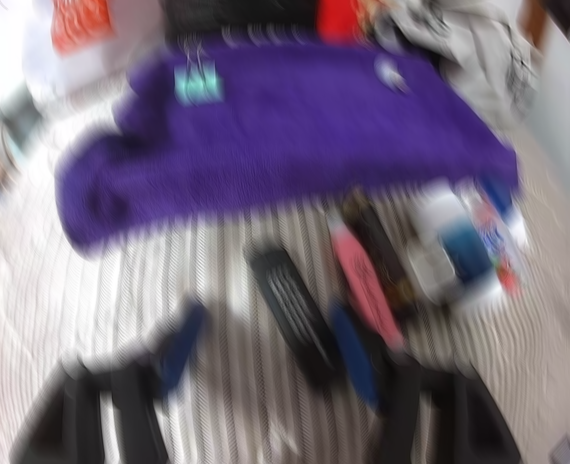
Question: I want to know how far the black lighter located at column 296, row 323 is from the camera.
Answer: 109mm

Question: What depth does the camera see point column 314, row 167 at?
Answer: 129mm

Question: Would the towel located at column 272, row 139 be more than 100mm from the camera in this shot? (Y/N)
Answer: Y

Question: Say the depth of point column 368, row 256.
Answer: 124mm

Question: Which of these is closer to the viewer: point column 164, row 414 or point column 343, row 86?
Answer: point column 164, row 414

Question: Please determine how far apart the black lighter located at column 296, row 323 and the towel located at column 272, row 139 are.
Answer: 129mm

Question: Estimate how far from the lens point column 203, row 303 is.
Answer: 120mm

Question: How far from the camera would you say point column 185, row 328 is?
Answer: 88mm

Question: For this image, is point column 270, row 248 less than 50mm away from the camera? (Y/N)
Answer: N

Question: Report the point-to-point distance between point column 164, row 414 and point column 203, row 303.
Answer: 65mm

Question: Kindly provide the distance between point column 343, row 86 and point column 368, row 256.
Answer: 196mm

